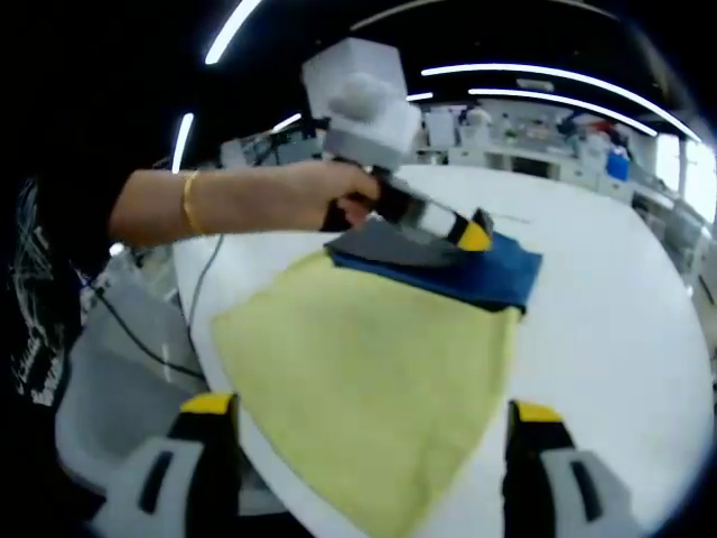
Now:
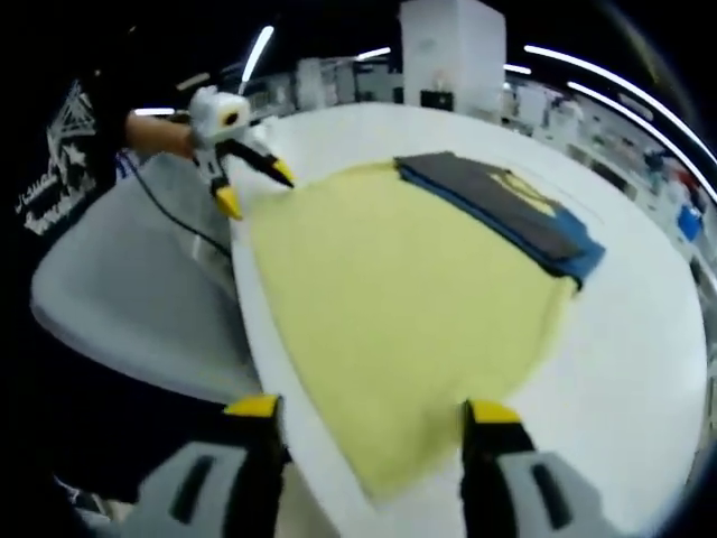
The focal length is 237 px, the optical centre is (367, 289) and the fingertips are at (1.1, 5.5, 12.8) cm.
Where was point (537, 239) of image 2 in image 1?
[470, 284]
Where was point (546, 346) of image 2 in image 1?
[502, 381]
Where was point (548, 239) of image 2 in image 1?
[482, 277]
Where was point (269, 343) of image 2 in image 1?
[260, 449]
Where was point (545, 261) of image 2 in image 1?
[483, 300]
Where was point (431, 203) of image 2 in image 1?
[367, 281]
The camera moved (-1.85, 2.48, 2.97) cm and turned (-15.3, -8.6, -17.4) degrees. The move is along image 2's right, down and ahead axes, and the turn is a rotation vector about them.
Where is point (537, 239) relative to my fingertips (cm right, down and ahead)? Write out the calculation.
Match in image 1: (470, 284)
Lens distortion: too large to triangulate
Estimated depth ≈ 21.4 cm
Right of the camera ≈ 19.3 cm
Down from the camera ≈ -5.7 cm
From the fingertips = (right, down, depth) − fingertips = (19.3, -5.7, 21.4) − (1.1, 5.5, 12.8) = (18.2, -11.2, 8.6) cm
If I closed now, would that point be between the fingertips? no
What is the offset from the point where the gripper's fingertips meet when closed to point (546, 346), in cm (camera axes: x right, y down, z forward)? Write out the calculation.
Match in image 1: (502, 381)
Lens distortion: too large to triangulate
Estimated depth ≈ 13.7 cm
Right of the camera ≈ 13.5 cm
Down from the camera ≈ 4.3 cm
From the fingertips = (right, down, depth) − fingertips = (13.5, 4.3, 13.7) − (1.1, 5.5, 12.8) = (12.4, -1.2, 0.9) cm
If I closed now, would that point be between the fingertips? no
